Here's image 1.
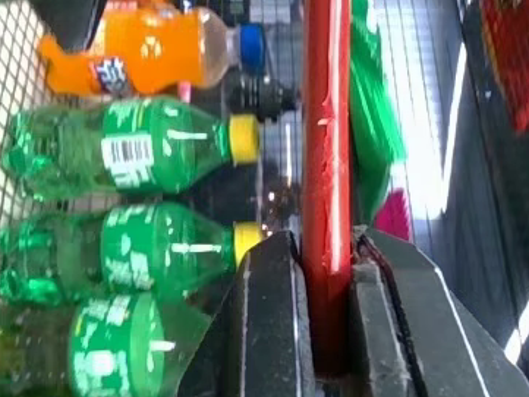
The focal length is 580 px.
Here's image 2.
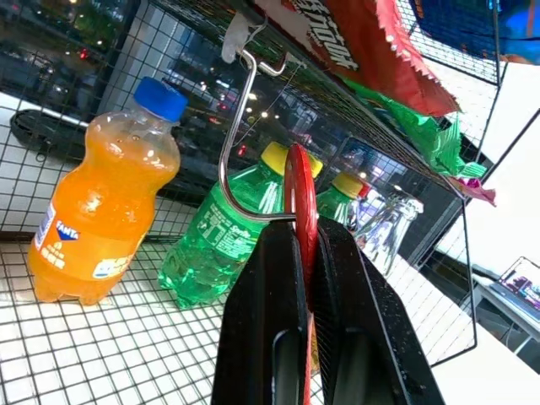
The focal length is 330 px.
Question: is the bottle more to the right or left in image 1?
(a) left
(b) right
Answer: a

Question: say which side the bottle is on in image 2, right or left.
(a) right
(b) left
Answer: b

